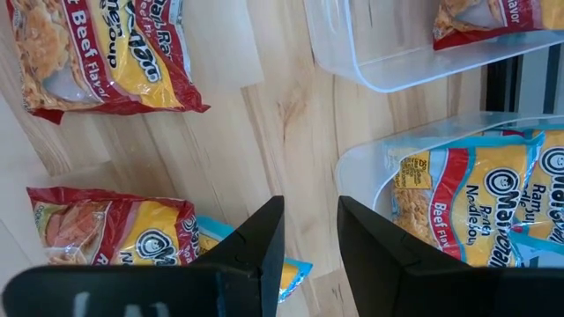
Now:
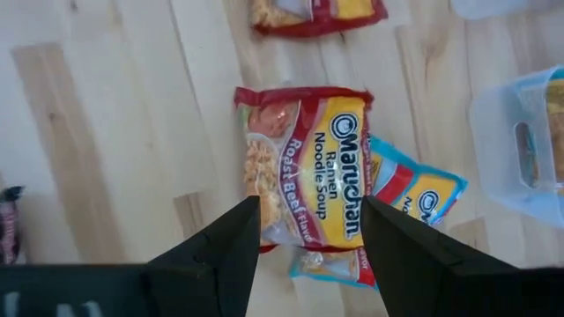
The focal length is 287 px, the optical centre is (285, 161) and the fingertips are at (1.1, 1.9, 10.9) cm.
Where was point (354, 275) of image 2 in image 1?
out of view
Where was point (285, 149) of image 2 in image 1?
[93, 262]
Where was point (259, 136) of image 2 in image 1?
[61, 249]
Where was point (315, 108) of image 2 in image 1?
[124, 217]
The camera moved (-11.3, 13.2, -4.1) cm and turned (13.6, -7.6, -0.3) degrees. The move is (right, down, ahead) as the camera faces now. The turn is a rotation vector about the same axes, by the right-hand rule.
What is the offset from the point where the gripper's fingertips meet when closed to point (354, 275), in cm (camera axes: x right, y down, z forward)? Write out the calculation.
In image 1: out of view, so can't triangulate
Depth ≈ 26.8 cm
Right of the camera = (x − centre x) × depth / focal length = (354 − 285) × 26.8 / 287 = 6.4 cm
Down from the camera = (y − centre y) × depth / focal length = (275 − 161) × 26.8 / 287 = 10.6 cm
Offset = (right, down, depth) − fingertips = (6.4, 10.6, 26.8) − (1.1, 1.9, 10.9) = (5.3, 8.7, 15.9) cm
Between the fingers? no
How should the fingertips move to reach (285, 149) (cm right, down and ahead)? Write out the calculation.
In image 1: (93, 262)
Lens distortion: small
With the camera's turn undone = (93, 262) rotated by (-13.6, 7.6, 0.3) degrees = (125, 334)
Disparity in y = 334 − 149 = 185 px
Pixels from centre = 334 − 161 = 173 px
Depth = (focal length × move down − pixels from centre × move ahead) / disparity = (287 × 13.2 − 173 × (-4.1)) / 185 = (3788.4 − (-709.3)) / 185 = 4497.7 / 185 = 24.3 cm
Right of the camera = (x − centre x) × depth / focal length = (285 − 285) × 24.3 / 287 = 0.0 cm
Down from the camera = (y − centre y) × depth / focal length = (149 − 161) × 24.3 / 287 = -1.0 cm
Offset = (right, down, depth) − fingertips = (0.0, -1.0, 24.3) − (1.1, 1.9, 10.9) = (-1.1, -2.9, 13.4) cm
Between the fingers? no
